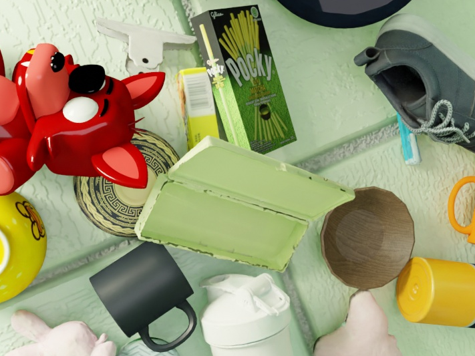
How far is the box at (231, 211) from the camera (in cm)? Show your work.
Endpoints: (136, 232), (353, 191)
True span ~ 21.8 cm
Span in pixels = sqrt((353 - 136)**2 + (232 - 191)**2) = 221 px
Focal length ~ 610 px
Distance from the camera = focal length * true span / span in pixels = 610 * 21.8 / 221 = 60.2 cm
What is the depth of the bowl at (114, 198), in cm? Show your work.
Endpoints: (149, 130), (96, 226)
True span ~ 10.8 cm
Span in pixels = sqrt((149 - 96)**2 + (226 - 130)**2) = 110 px
Distance from the camera = focal length * true span / span in pixels = 610 * 10.8 / 110 = 59.9 cm
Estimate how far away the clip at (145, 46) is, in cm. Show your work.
Endpoints: (94, 21), (195, 41)
True span ~ 10.4 cm
Span in pixels = sqrt((195 - 94)**2 + (41 - 21)**2) = 103 px
Distance from the camera = focal length * true span / span in pixels = 610 * 10.4 / 103 = 61.6 cm
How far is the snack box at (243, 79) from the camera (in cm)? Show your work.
Endpoints: (221, 8), (263, 154)
True span ~ 15.5 cm
Span in pixels = sqrt((263 - 221)**2 + (154 - 8)**2) = 152 px
Distance from the camera = focal length * true span / span in pixels = 610 * 15.5 / 152 = 62.2 cm
